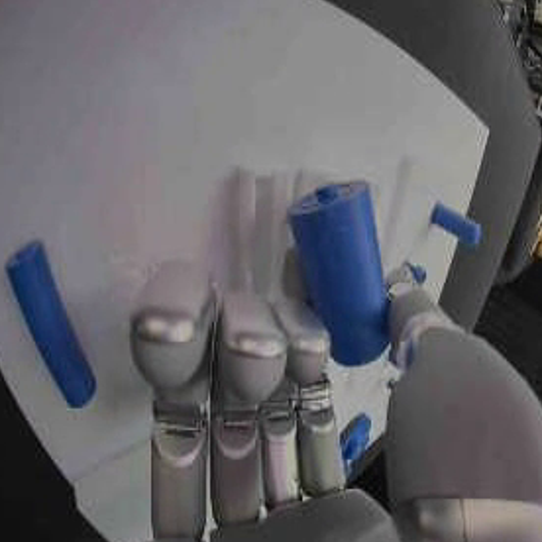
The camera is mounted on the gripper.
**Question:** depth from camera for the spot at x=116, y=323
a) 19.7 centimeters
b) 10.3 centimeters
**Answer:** b)

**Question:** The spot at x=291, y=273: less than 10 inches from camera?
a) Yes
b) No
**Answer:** a)

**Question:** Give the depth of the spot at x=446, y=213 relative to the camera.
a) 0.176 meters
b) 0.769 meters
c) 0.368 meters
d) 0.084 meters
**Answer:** a)

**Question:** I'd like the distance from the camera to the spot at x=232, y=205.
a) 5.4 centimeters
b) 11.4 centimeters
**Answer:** b)

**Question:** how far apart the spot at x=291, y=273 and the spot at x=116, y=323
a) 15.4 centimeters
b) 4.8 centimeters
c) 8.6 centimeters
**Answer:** c)

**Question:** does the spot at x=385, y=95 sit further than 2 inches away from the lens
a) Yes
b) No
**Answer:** a)

